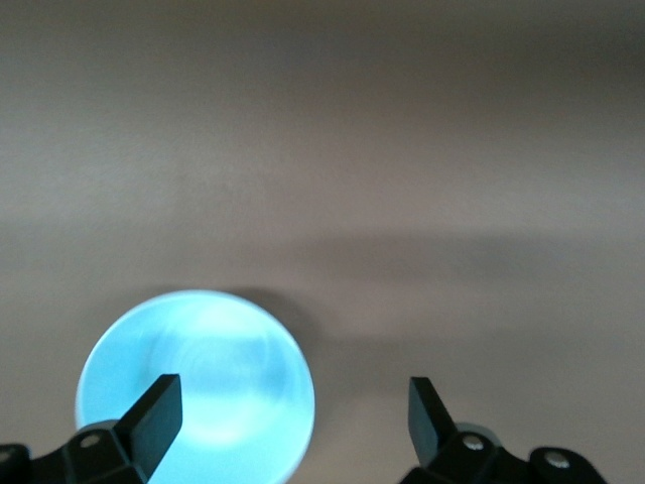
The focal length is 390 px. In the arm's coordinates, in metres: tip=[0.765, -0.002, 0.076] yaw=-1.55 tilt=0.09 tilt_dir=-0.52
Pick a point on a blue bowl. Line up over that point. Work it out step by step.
Blue bowl: pixel (198, 383)
Spot straight below the gripper: (300, 350)
Error right in the picture ≈ -0.062 m
Error up in the picture ≈ -0.026 m
Picture right, in the arm's axes = (cos(yaw), sin(yaw)) = (cos(-1.55), sin(-1.55)) = (0.021, -1.000)
Picture up, in the arm's axes = (-sin(yaw), cos(yaw)) = (1.000, 0.021)
Move = error right · picture right + error up · picture up = -0.062 · (0.021, -1.000) + (-0.026) · (1.000, 0.021) = (-0.027, 0.061) m
Goal = tip + move = (0.765, -0.002) + (-0.027, 0.061) = (0.738, 0.059) m
Length of the move = √((-0.027)² + 0.061²) = 0.067 m
Lined up before moving (within 0.02 m)? 0.067 ≥ 0.02, so no
